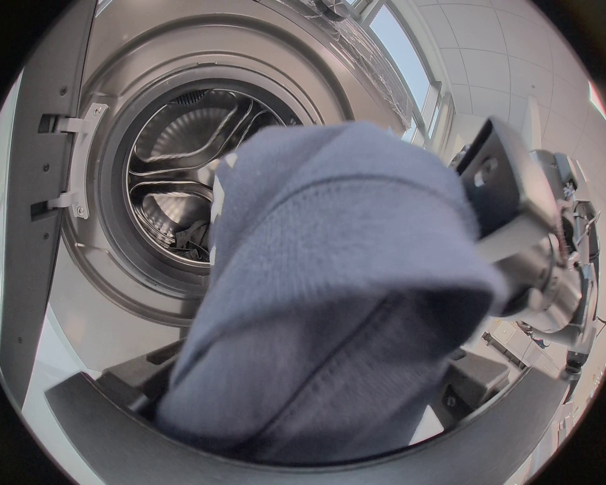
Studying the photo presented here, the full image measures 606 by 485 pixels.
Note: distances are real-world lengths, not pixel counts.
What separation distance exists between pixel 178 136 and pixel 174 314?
1.377ft

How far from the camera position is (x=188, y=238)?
302 mm

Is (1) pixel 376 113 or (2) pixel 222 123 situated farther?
(2) pixel 222 123

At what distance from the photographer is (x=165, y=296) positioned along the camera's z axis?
19.5 cm

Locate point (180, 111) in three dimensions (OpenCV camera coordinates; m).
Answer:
(-0.318, -0.337, 0.288)

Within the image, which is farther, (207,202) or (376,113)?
(207,202)

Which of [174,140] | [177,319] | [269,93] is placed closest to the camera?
[269,93]

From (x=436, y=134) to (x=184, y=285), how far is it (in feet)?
9.149

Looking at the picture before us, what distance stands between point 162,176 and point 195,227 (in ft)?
0.633

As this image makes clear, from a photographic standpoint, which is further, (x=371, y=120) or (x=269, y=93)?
(x=371, y=120)

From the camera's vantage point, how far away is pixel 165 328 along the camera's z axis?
0.207m

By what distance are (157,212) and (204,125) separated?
0.884 feet

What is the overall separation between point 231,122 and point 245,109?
59 mm

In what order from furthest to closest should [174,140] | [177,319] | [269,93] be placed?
1. [174,140]
2. [177,319]
3. [269,93]

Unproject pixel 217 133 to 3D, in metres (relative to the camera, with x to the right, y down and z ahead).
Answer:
(-0.229, -0.290, 0.359)

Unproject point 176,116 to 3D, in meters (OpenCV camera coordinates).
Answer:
(-0.326, -0.322, 0.289)

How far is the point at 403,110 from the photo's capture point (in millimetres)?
256

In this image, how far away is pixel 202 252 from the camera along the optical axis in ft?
0.989

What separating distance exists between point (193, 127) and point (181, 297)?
416 millimetres

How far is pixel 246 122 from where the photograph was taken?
0.387 m

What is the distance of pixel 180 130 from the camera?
1.015ft

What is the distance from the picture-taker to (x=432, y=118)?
58.36 inches

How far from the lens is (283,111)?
0.626 feet
